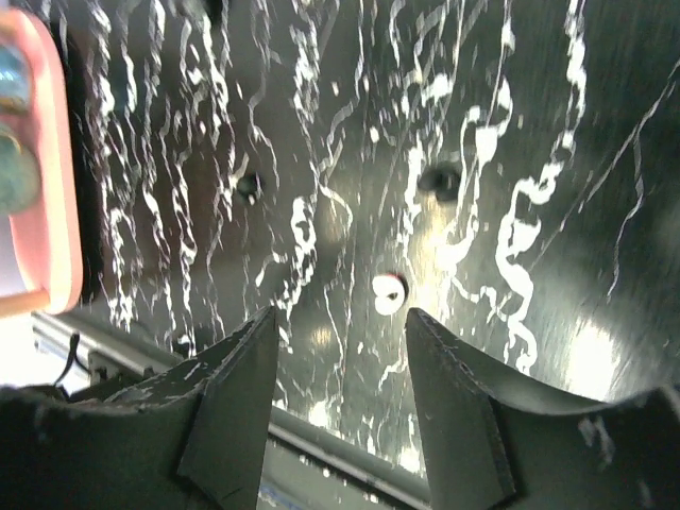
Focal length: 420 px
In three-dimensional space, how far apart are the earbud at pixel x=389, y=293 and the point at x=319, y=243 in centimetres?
7 cm

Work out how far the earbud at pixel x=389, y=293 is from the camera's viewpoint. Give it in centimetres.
31 cm

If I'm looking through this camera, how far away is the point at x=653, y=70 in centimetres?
21 cm

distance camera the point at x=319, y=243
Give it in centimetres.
34 cm

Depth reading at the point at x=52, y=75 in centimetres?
49 cm

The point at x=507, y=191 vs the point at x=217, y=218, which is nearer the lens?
the point at x=507, y=191

